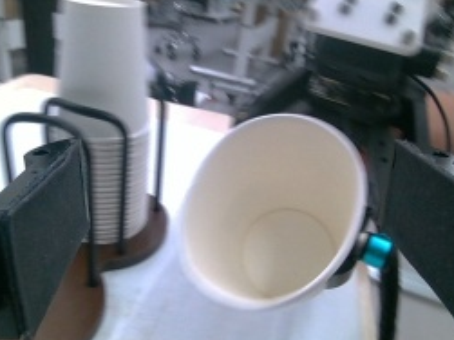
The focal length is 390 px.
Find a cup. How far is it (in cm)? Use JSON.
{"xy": [272, 212], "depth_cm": 19.2}
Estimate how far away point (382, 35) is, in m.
0.18
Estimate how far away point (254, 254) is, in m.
0.19
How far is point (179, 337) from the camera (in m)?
0.27
